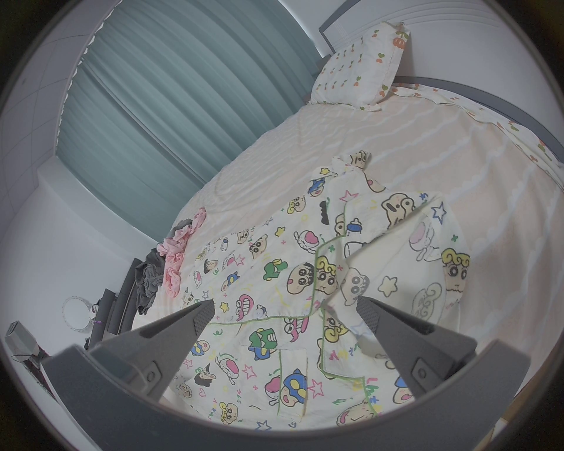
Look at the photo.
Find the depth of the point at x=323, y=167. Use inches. 12.6 inches.
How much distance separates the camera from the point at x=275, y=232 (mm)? 301 millimeters.
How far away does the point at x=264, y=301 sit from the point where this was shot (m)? 0.221 meters.
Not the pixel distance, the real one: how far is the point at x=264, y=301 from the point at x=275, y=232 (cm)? 13.3 centimeters.
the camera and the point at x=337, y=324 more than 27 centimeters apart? Nope.
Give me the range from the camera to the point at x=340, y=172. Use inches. 9.0 inches.
